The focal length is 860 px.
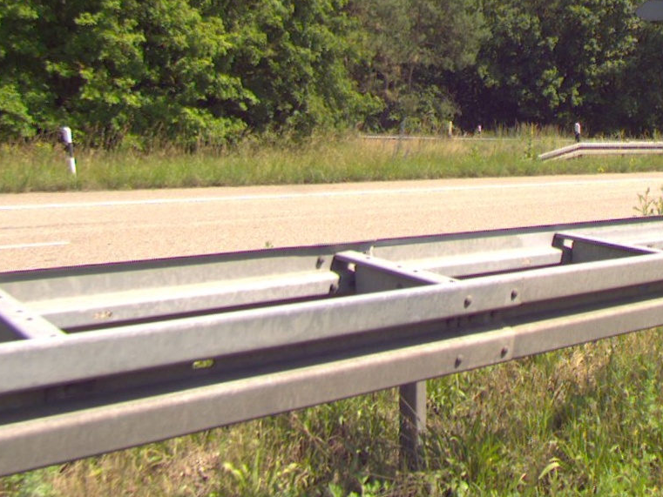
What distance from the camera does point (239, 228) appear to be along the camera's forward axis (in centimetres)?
908

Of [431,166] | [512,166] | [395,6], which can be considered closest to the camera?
[431,166]

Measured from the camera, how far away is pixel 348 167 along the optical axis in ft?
57.3

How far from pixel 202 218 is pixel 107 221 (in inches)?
39.9

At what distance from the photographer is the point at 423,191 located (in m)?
14.5

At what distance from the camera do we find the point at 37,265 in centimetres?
673

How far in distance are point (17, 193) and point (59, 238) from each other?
5.65 m

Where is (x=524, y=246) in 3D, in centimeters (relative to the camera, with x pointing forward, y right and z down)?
(782, 177, -1)

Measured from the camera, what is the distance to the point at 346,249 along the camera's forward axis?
7556 millimetres

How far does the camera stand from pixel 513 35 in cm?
5461

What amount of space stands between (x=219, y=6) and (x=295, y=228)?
515 inches

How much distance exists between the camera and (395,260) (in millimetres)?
7000

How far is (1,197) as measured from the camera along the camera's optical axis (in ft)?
42.3

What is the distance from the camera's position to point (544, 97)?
62296 mm

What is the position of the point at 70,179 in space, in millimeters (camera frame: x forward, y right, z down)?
(14300, -4166, -1093)

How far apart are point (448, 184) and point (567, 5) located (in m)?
42.0

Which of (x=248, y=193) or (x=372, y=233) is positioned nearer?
(x=372, y=233)

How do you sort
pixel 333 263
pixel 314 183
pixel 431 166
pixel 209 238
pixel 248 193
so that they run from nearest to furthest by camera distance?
pixel 333 263 → pixel 209 238 → pixel 248 193 → pixel 314 183 → pixel 431 166

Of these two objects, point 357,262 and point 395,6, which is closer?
point 357,262

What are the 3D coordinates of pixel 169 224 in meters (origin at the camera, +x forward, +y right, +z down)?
(9.44, -1.71, -0.27)

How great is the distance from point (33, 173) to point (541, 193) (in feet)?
26.7

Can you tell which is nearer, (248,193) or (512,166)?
(248,193)

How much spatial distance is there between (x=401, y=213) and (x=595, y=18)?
47.7 m
